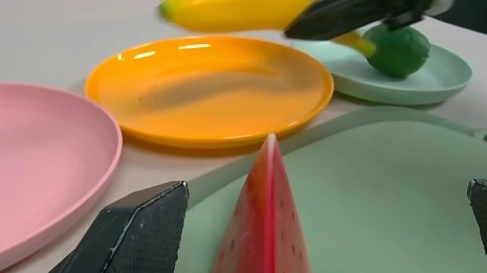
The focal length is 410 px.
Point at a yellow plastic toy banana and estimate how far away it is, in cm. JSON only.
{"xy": [227, 5], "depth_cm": 25.1}
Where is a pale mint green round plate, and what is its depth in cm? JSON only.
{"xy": [444, 75], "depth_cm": 44.3}
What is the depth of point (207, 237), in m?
0.209
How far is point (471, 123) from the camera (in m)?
0.368
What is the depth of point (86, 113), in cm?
28.1
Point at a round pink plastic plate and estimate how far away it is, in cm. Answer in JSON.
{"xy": [39, 149], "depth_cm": 26.2}
